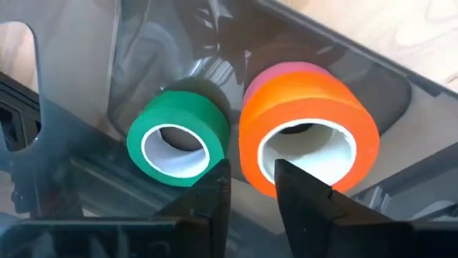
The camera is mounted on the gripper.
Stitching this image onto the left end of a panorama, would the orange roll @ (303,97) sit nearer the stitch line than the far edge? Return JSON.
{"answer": "yes"}
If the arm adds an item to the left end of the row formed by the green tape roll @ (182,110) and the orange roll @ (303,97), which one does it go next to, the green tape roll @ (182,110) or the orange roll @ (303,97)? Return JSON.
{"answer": "the green tape roll"}
